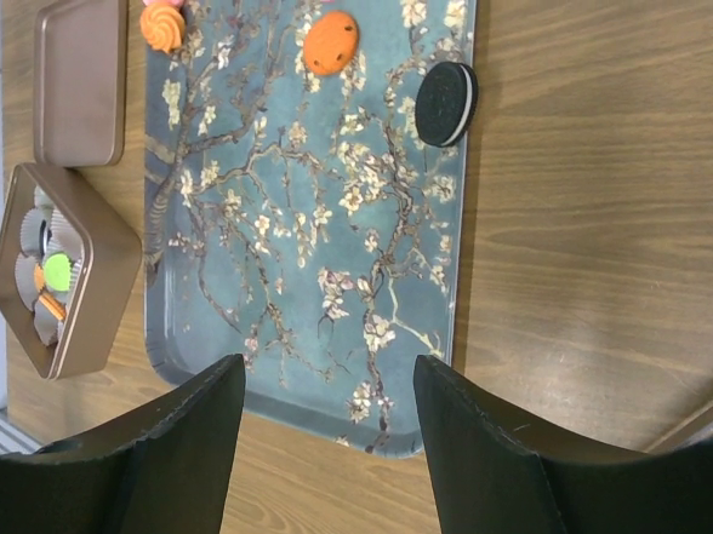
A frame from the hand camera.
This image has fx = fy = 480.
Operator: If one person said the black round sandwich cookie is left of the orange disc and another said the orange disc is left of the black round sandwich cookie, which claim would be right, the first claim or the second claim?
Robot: the second claim
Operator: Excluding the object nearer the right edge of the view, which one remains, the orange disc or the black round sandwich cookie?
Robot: the orange disc
